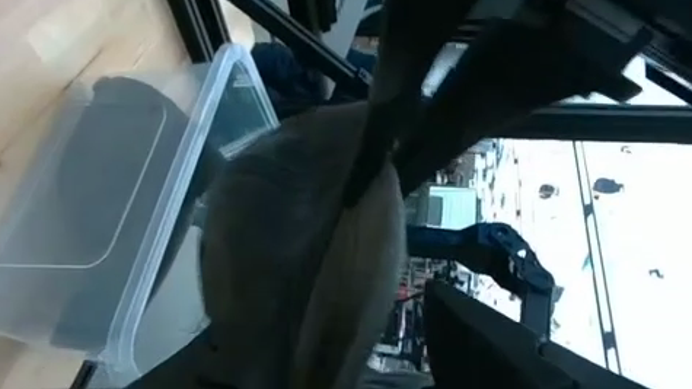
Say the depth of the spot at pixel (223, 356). It's roughly 2.6 inches from the lens.
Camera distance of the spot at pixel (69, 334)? Its depth is about 10.0 inches.
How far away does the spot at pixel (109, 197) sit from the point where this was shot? I'd estimate 12.0 inches.
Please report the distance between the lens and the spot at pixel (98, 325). 9.8 inches from the camera.
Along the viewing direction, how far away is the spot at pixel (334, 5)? 34.6 inches or so.
